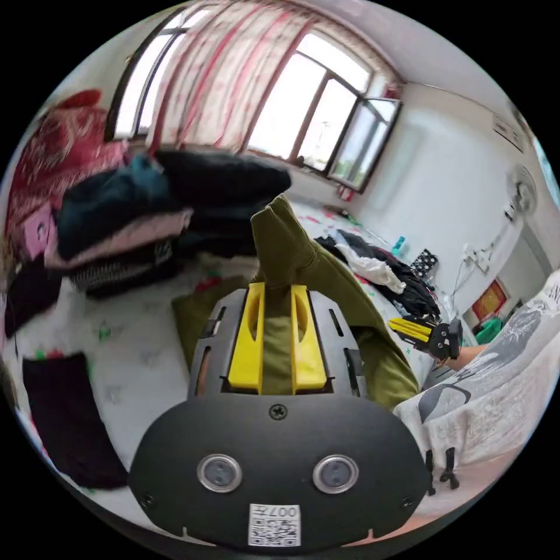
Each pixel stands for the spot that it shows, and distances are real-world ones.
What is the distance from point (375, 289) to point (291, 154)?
2.317 m

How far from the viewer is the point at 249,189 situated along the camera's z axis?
1.585 ft

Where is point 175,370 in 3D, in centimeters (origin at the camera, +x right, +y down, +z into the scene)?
(-26.1, 21.4, 32.0)

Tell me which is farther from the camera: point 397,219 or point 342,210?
point 342,210

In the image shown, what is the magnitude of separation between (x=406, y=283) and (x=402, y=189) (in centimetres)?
182.3

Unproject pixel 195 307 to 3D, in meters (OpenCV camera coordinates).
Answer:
(-0.258, 0.070, 0.445)

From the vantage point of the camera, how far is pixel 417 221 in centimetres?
175.9

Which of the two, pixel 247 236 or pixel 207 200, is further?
pixel 247 236

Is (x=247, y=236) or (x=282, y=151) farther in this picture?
(x=282, y=151)

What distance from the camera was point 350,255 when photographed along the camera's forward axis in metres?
1.096

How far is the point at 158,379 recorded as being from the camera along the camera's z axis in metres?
0.286

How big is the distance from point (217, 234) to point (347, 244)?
1114mm

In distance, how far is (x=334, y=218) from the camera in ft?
7.186

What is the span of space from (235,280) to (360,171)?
2.836 metres

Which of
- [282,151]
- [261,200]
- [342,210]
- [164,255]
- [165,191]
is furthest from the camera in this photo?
[342,210]

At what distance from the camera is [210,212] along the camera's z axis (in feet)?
1.596

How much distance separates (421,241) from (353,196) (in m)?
1.446

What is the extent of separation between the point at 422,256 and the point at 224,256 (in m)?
2.417

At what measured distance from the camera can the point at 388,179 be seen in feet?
6.451

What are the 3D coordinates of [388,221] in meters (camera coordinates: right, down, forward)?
(1.690, -0.984, 2.165)

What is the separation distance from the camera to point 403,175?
1750 millimetres

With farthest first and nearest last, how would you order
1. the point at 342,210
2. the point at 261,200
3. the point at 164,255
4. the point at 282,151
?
the point at 342,210, the point at 282,151, the point at 261,200, the point at 164,255

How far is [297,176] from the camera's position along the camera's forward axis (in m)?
2.050
